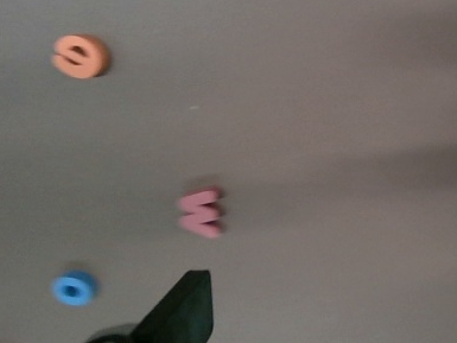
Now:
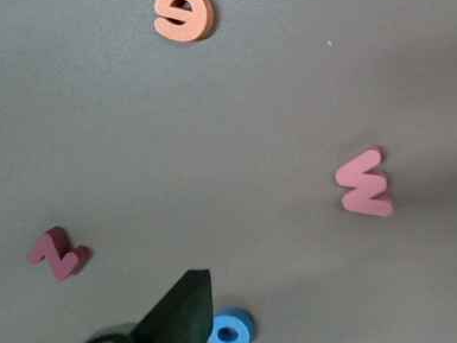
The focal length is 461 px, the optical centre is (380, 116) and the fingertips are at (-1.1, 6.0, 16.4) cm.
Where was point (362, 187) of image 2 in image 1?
[196, 214]
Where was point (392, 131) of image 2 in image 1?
[231, 178]
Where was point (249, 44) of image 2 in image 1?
[134, 87]
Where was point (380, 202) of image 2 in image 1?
[209, 227]
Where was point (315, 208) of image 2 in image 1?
[158, 219]
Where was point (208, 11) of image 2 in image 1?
[101, 61]
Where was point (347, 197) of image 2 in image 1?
[182, 219]
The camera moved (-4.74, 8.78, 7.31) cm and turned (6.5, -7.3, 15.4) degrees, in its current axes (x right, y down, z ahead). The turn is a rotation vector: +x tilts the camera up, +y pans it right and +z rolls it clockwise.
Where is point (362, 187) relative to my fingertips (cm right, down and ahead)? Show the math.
Same point in image 1: (196, 214)
Lens distortion: small
Corrected for the turn = (196, 214) rotated by (-6.5, 7.3, -15.4) degrees = (294, 303)
Disparity in y = 303 - 187 = 116 px
Pixels from centre = 303 - 116 = 187 px
Depth = (focal length * move down - pixels from centre * move ahead) / disparity = (461 * 8.78 - 187 * 7.31) / 116 = (4047.58 - 1366.97) / 116 = 2680.61 / 116 = 23.1 cm
Right of the camera = (x - centre x) * depth / focal length = (362 - 380) * 23.1 / 461 = -0.9 cm
Down from the camera = (y - centre y) * depth / focal length = (187 - 116) * 23.1 / 461 = 3.6 cm
Offset = (right, down, depth) - fingertips = (-0.9, 3.6, 23.1) - (-1.1, 6.0, 16.4) = (0.2, -2.4, 6.7) cm
Between the fingers? no
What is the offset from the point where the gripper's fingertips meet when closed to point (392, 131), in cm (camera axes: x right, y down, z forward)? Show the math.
Same point in image 1: (231, 178)
Lens distortion: small
Corrected for the turn = (231, 178) rotated by (-6.5, 7.3, -15.4) degrees = (318, 259)
Disparity in y = 259 - 131 = 128 px
Pixels from centre = 259 - 116 = 143 px
Depth = (focal length * move down - pixels from centre * move ahead) / disparity = (461 * 8.78 - 143 * 7.31) / 128 = (4047.58 - 1045.33) / 128 = 3002.25 / 128 = 23.5 cm
Right of the camera = (x - centre x) * depth / focal length = (392 - 380) * 23.5 / 461 = 0.6 cm
Down from the camera = (y - centre y) * depth / focal length = (131 - 116) * 23.5 / 461 = 0.8 cm
Offset = (right, down, depth) - fingertips = (0.6, 0.8, 23.5) - (-1.1, 6.0, 16.4) = (1.7, -5.2, 7.1) cm
Between the fingers? no
